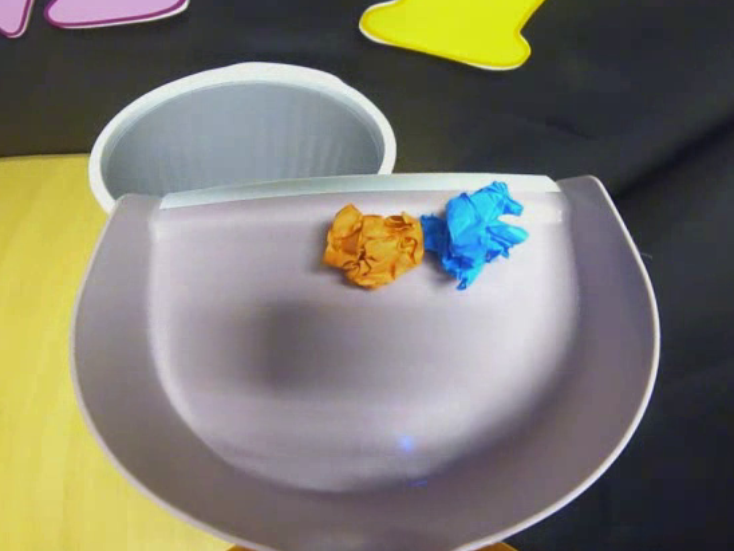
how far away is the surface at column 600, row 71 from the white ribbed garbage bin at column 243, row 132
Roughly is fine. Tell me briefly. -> Just about 14 inches.
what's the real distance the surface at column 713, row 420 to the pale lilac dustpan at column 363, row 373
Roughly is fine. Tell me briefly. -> 21 inches
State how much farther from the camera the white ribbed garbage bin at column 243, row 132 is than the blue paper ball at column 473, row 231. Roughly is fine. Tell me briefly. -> 8 inches more distance.
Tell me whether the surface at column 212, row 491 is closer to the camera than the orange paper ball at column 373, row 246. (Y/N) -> Y
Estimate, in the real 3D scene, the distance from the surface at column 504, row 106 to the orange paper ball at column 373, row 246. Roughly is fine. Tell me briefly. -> Just about 13 inches.
